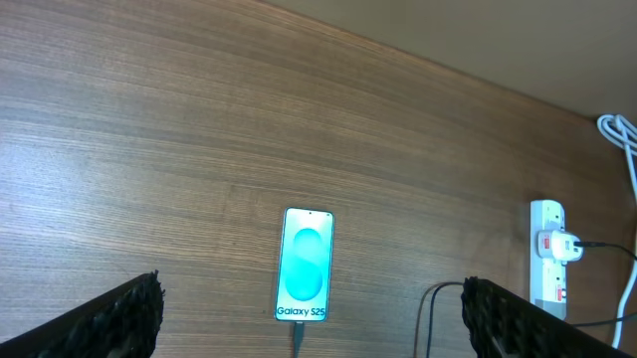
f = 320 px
Before I do anything, I need to know how wide the phone is. Give it in centimetres. A rough figure will do.
=> Approx. 7 centimeters
Length of the phone (longest side)? Give it in centimetres. A rough figure will do.
=> Approx. 14 centimeters
